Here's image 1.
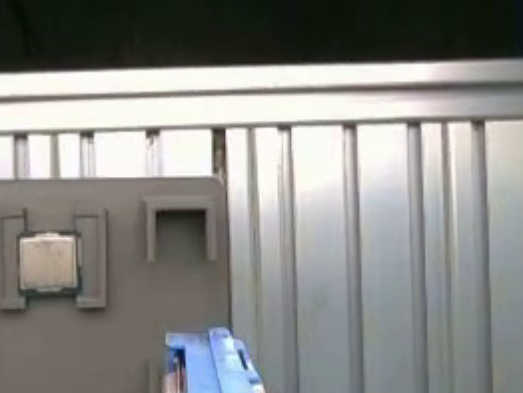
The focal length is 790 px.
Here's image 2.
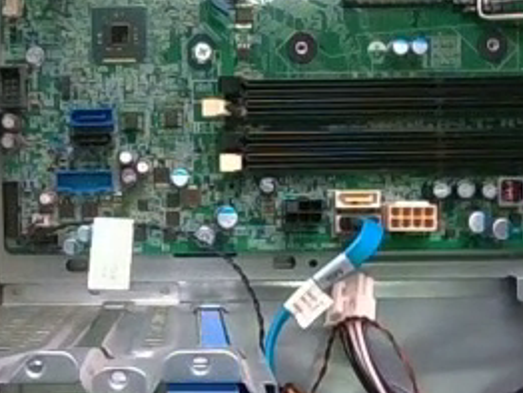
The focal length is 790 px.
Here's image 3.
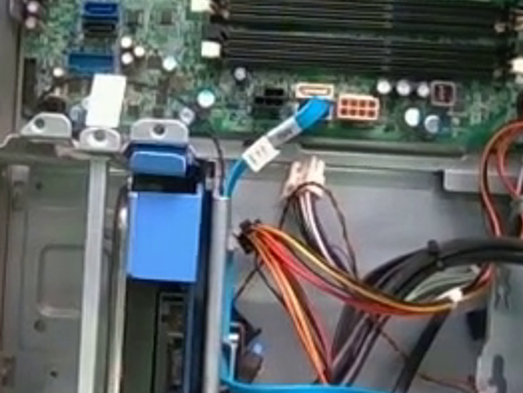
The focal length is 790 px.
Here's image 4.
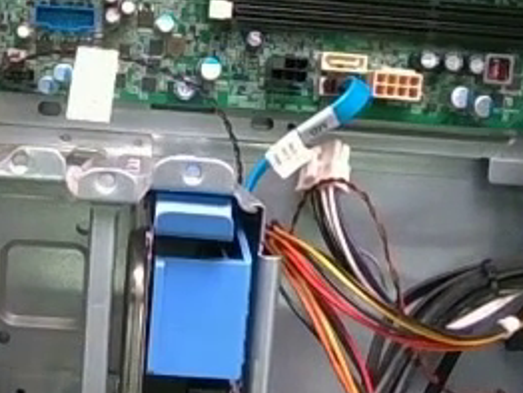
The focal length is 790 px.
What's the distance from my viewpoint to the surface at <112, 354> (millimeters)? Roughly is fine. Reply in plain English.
Estimated at 176 mm.
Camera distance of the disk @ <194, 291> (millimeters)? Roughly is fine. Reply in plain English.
Roughly 168 mm from the viewpoint.
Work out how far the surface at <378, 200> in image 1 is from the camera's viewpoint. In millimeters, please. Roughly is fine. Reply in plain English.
494 mm or so.
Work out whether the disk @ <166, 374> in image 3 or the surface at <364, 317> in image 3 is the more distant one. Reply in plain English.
The surface at <364, 317> in image 3, I'd say.
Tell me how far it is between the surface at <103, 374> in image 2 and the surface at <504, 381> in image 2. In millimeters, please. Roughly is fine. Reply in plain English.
I get 216 mm.
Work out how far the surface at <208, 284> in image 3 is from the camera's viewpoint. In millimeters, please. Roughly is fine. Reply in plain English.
Roughly 246 mm.
